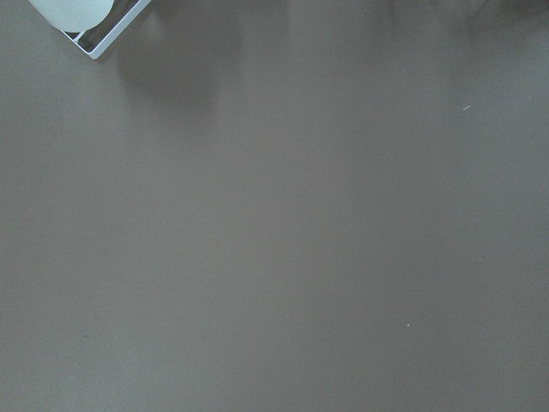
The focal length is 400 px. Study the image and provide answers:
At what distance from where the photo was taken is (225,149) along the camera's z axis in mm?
446

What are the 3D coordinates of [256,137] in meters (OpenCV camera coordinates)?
(-0.021, -0.079, 0.446)

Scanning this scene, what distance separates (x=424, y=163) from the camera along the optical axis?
1.443 ft

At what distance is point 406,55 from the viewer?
1.462 feet

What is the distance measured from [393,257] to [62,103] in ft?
1.344

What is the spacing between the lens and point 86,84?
0.453m

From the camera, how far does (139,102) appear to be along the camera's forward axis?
0.451 meters

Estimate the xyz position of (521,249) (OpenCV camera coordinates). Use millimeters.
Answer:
(269, 45, 433)

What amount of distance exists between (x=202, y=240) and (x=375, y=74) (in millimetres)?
268

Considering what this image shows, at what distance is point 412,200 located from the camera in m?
0.438

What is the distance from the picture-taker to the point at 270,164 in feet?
1.457

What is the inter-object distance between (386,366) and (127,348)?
0.283 m

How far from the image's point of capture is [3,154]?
45.2cm

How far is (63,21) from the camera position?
0.367 meters

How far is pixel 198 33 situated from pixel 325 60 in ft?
0.483

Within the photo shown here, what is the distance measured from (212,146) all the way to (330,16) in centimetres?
19.8

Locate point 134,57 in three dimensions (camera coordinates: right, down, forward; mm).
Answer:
(-160, -171, 453)

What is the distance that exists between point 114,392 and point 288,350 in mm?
197
